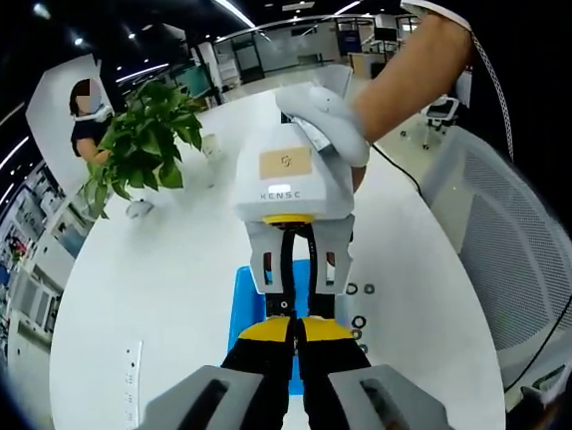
Give the depth of the spot at (210, 320) relative to the camera.
about 287 millimeters
hey which is further back, the spot at (211, 214) or the spot at (143, 321)
the spot at (211, 214)
What depth would a depth sensor at the camera report for the spot at (450, 158)?
about 290 millimeters
Which one is less deep in the scene, the spot at (441, 122) or the spot at (216, 336)?
the spot at (216, 336)
I'd like the distance from the camera to the spot at (270, 231).
about 166 millimeters
